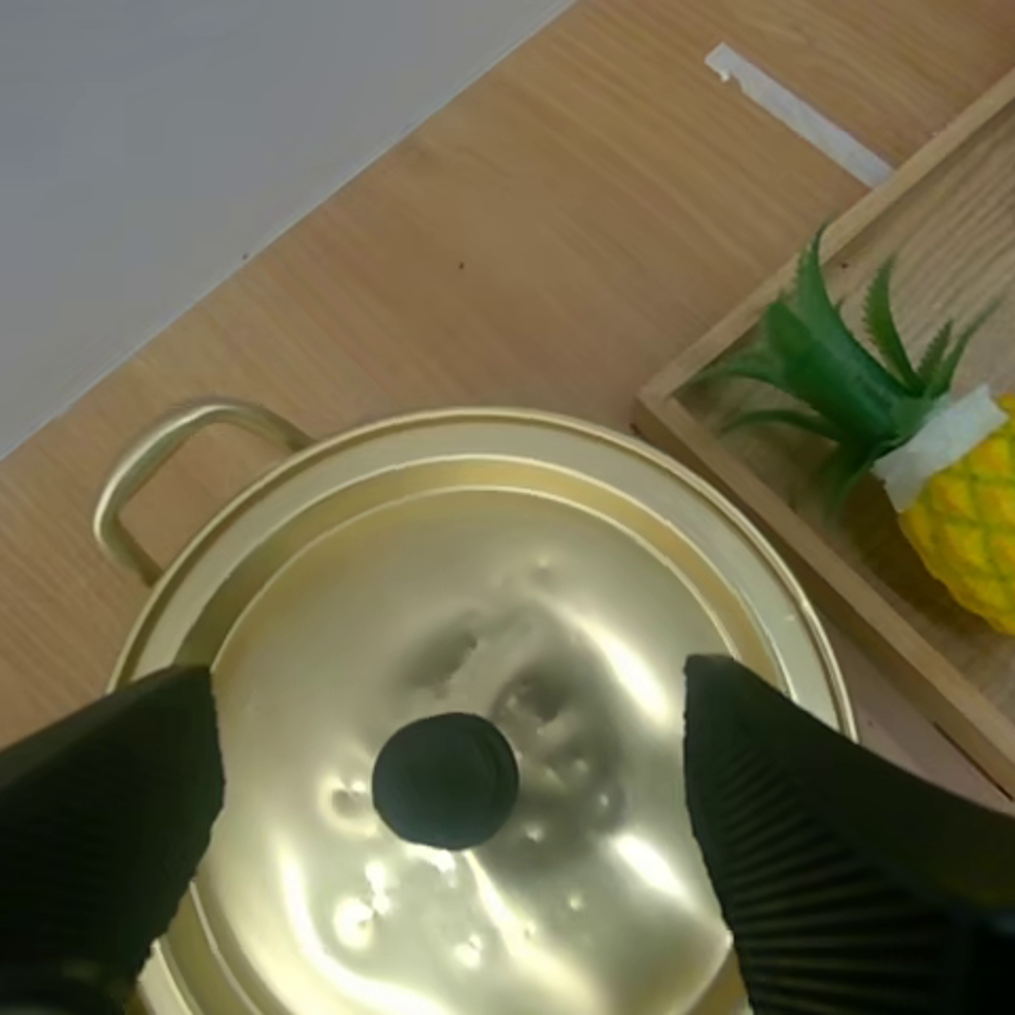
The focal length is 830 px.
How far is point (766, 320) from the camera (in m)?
0.20
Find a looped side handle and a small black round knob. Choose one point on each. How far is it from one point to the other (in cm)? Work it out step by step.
Looped side handle: at (172, 432), depth ≈ 18.7 cm
Small black round knob: at (443, 777), depth ≈ 15.3 cm
Difference across the image ≈ 9.4 cm
Depth difference = 18.7 − 15.3 = 3.4 cm
Total distance = √(difference across the image² + depth difference²) = √(9.4² + 3.4²) = 10.0 cm
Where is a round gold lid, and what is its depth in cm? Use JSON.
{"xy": [510, 569], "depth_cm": 19.2}
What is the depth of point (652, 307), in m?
0.29
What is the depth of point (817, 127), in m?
0.30
